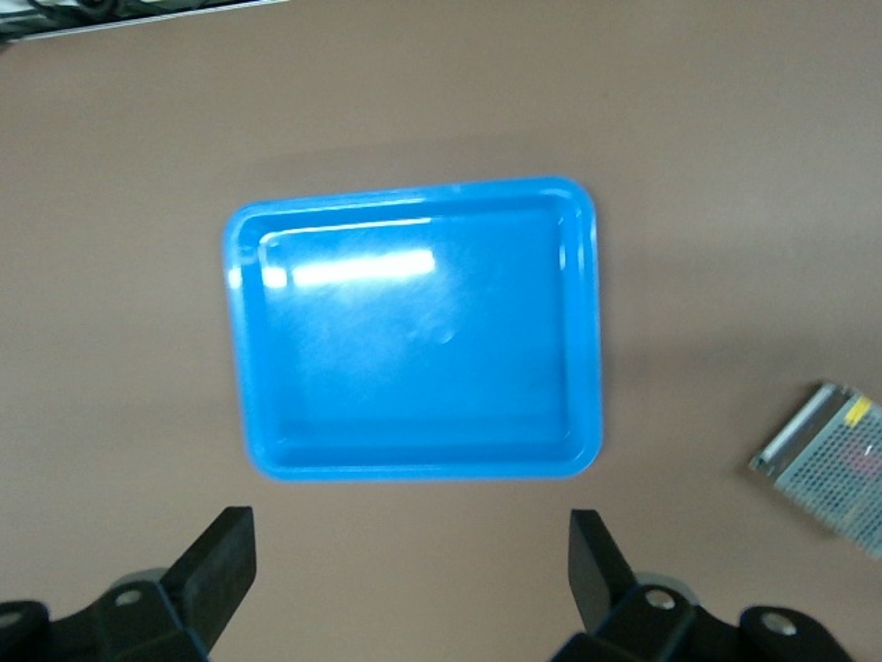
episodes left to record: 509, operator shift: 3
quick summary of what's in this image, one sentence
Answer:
An empty blue tray sits on a tan surface, with two black gripper fingers at the bottom edge and part of a perforated metal box at the right.
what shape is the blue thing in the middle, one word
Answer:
Rectangular
How far does the hand have to reach forward to get level with the blue tray at [414, 331] in millimeters?
Answer:
346 mm
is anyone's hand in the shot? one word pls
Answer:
No
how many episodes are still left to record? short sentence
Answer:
There are 509 episodes left to record.
